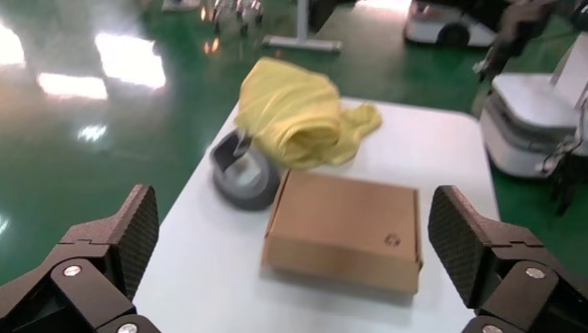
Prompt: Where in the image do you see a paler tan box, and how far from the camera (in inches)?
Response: [344, 226], 27.3 in

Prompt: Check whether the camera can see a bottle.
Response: No.

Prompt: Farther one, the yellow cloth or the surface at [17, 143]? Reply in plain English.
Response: The surface at [17, 143].

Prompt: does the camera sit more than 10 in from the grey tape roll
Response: Yes.

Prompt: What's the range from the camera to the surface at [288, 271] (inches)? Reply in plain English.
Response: Looks like 26.1 in.

